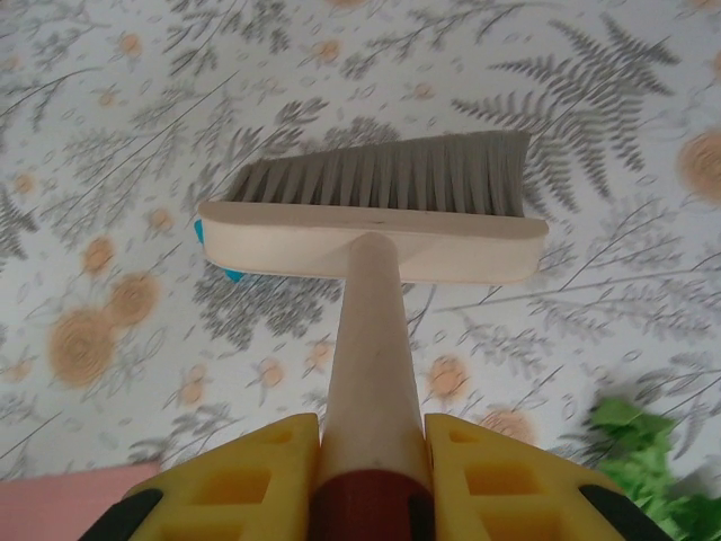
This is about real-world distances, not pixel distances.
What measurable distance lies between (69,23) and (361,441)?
1.222 feet

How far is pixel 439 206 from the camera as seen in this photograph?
0.212 m

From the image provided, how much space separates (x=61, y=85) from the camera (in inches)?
11.84

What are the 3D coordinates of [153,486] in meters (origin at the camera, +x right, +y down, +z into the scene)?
(-0.032, 0.033, 0.066)

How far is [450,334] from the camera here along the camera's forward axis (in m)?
0.226

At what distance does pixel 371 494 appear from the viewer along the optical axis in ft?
0.239

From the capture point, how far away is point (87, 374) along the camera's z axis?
256 millimetres

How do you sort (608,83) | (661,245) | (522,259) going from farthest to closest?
1. (608,83)
2. (661,245)
3. (522,259)

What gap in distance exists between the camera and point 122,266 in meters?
0.266

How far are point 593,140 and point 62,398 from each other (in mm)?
333

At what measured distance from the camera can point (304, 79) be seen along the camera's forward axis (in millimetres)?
269

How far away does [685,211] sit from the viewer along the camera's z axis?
0.218 meters

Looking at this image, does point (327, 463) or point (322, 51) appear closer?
point (327, 463)

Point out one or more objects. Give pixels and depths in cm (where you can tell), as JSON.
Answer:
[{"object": "blue scrap", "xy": [231, 274]}, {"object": "cream brush", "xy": [372, 242], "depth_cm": 17.2}, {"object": "dustpan", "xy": [68, 502], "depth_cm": 24.3}, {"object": "green scrap", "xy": [637, 451], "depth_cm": 17.9}]

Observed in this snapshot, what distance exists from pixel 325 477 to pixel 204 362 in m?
0.186

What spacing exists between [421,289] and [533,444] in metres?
0.092

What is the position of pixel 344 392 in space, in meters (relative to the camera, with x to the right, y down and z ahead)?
(-0.004, 0.027, 0.099)

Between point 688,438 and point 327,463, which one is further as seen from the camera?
point 688,438
